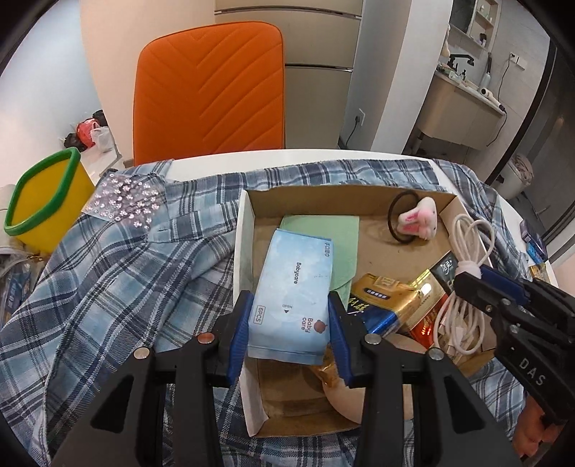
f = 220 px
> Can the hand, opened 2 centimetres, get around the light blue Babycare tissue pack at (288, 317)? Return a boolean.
false
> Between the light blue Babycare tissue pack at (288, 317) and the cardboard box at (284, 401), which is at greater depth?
the cardboard box
